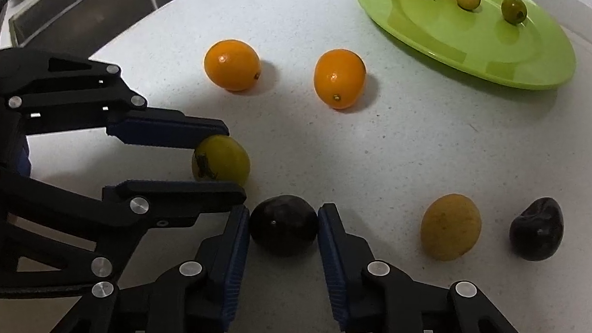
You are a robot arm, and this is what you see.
Which side edge, left or right, would the plate at (529, 56) leave the frame through if it took the shortest horizontal path out? right
Should a rope on the plate at (529, 56) be pulled rightwards to centre it in the frame? no
After rotating the image 360 degrees, is the dark fruit at (282, 224) on the left or right of the pale round fruit at (452, 224)? left
If the pale round fruit at (452, 224) and the dark fruit at (282, 224) exchange spots in this image, where does the dark fruit at (282, 224) sit relative to the pale round fruit at (452, 224), right or left? right
